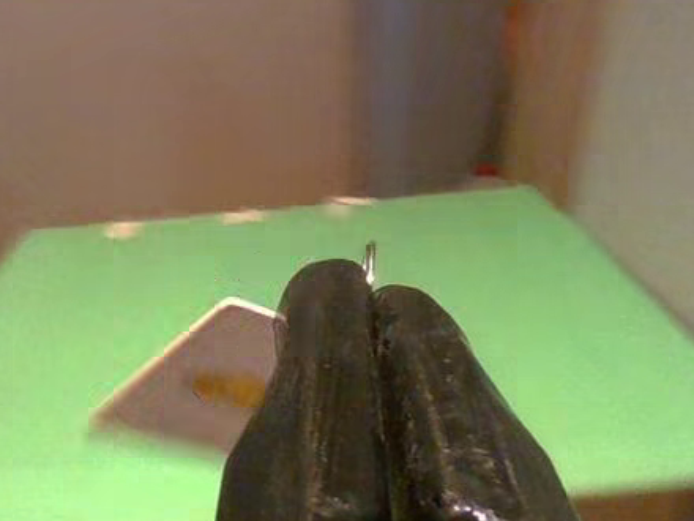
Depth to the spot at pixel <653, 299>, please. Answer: That's 574 mm.
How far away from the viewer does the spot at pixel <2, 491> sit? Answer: About 385 mm.
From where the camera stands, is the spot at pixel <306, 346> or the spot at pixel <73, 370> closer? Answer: The spot at pixel <306, 346> sits closer.
